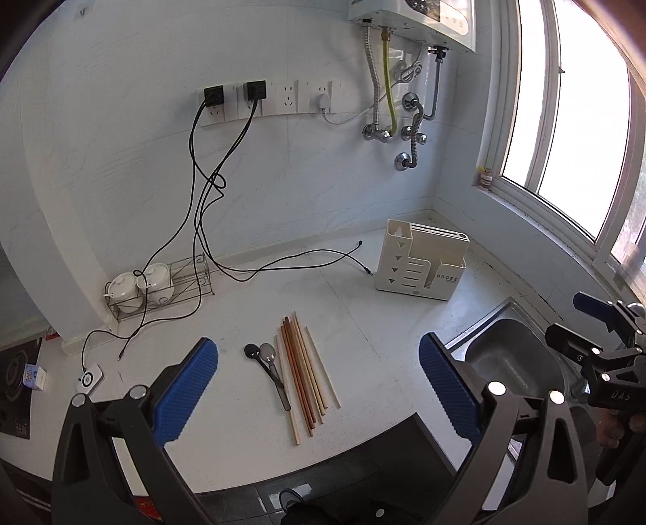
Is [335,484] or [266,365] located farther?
[335,484]

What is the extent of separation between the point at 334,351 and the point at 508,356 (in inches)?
22.11

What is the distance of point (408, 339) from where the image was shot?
0.516m

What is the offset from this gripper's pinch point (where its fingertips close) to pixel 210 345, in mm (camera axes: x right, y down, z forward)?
(-49, -1, -30)

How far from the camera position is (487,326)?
0.539 meters

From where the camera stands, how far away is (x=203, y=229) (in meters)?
0.602

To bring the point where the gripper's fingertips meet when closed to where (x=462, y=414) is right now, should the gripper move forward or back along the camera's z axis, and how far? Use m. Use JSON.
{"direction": "back", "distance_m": 0.066}

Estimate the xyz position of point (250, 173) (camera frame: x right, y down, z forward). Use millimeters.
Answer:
(-171, -242, 565)

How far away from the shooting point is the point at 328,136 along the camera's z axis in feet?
1.913

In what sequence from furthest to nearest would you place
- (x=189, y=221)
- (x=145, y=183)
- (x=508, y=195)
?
(x=508, y=195)
(x=189, y=221)
(x=145, y=183)

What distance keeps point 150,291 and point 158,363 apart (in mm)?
179

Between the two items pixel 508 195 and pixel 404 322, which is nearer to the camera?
pixel 404 322

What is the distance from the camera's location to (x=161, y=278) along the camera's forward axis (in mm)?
528

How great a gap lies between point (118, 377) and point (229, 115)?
650 millimetres

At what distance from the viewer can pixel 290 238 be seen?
74.4 cm

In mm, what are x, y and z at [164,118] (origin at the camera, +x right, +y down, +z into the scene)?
(-334, -329, 383)

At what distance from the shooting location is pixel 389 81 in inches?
19.03

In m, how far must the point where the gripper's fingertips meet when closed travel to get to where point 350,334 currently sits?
0.418

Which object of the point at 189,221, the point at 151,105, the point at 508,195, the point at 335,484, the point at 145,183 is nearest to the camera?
the point at 151,105

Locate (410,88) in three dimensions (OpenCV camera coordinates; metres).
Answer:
(0.272, -0.548, 0.559)

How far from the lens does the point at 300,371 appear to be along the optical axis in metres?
0.455

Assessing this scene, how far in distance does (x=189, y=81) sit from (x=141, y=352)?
24.37 inches

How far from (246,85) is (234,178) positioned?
0.760ft

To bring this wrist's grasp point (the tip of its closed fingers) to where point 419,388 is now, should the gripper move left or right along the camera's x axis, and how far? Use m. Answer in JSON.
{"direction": "right", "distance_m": 0.198}

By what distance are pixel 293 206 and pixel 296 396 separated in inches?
19.25

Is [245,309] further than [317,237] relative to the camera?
No

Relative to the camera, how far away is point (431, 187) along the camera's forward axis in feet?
2.825
